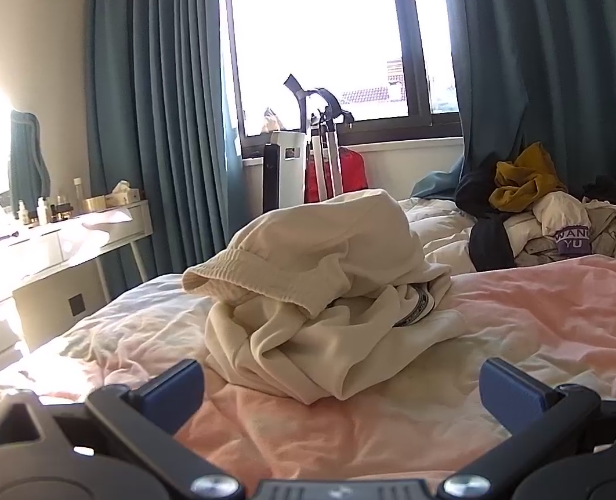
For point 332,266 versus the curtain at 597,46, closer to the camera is point 332,266.
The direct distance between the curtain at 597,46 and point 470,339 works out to 59 in.
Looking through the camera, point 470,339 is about 19 in away.
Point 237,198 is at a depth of 74 in.
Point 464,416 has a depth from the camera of 15 in.
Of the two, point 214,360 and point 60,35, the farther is point 60,35.
